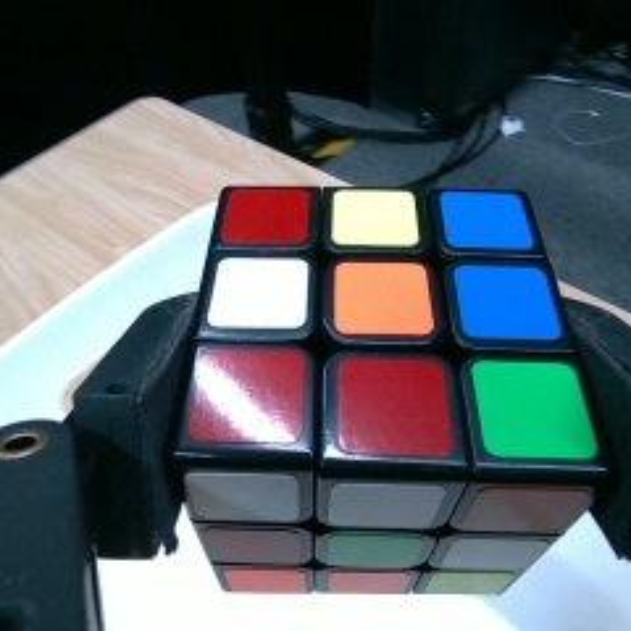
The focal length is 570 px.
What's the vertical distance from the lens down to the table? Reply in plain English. It's 322mm up.
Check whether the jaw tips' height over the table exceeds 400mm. nope
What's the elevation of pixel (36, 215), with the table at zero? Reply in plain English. It's 0mm up.
